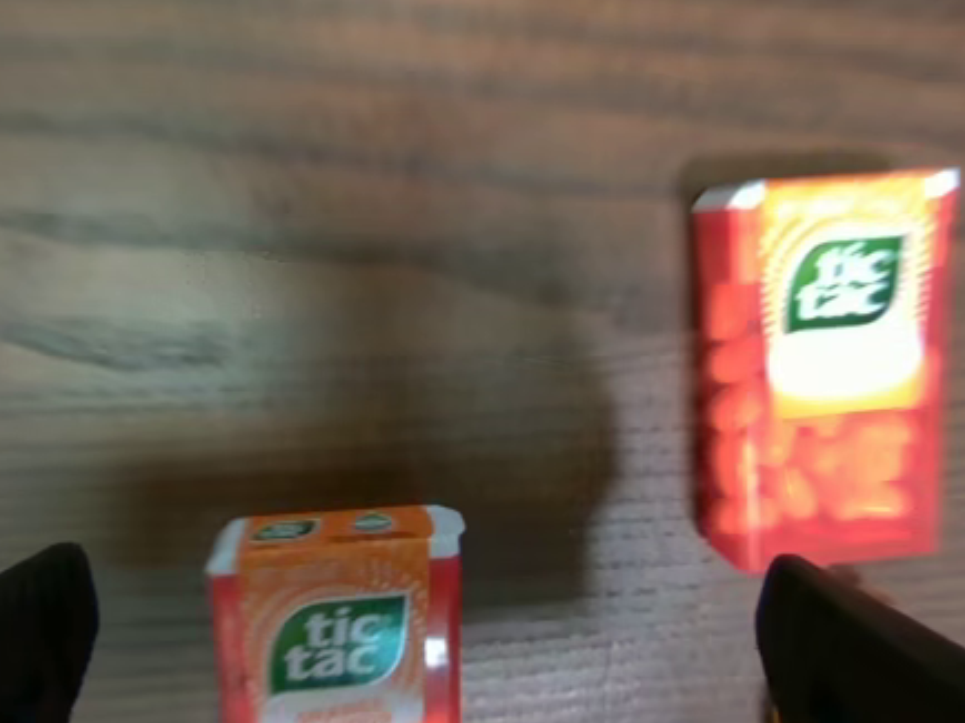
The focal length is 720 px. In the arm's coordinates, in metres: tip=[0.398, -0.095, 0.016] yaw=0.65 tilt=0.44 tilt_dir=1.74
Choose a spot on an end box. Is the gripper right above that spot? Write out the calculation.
End box: pixel (334, 624)
Going straight down, the gripper lands at: (402, 563)
Offset right in the image ≈ -0.010 m
Offset up in the image ≈ -0.009 m
Image right, in the arm's axes = (cos(yaw), sin(yaw)) = (cos(0.65), sin(0.65)) = (0.796, 0.605)
Image up, in the arm's axes = (-sin(yaw), cos(yaw)) = (-0.605, 0.796)
Move = offset right × image right + offset up × image up = -0.010 × (0.796, 0.605) + (-0.009) × (-0.605, 0.796) = (-0.003, -0.013) m
New position = tip + move = (0.398, -0.095) + (-0.003, -0.013) = (0.395, -0.108) m
Distance to move = √((-0.003)² + (-0.013)²) = 0.013 m
Lined up (within 0.02 m)? 0.013 < 0.02, so yes
